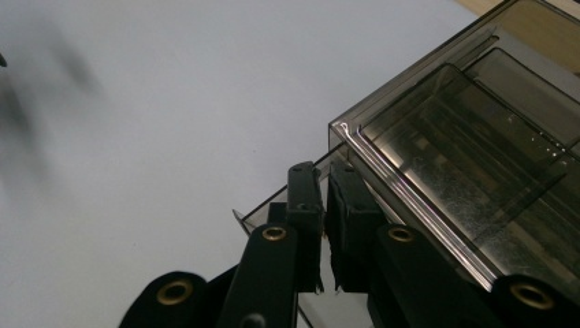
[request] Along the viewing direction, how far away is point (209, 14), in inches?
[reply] 12.9
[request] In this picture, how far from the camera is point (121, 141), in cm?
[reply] 28.5
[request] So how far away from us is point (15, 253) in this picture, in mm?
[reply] 260
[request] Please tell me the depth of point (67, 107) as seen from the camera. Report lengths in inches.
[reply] 12.3
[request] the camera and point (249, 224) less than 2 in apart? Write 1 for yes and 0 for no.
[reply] 0
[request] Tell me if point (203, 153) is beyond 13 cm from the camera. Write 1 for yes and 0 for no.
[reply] 1
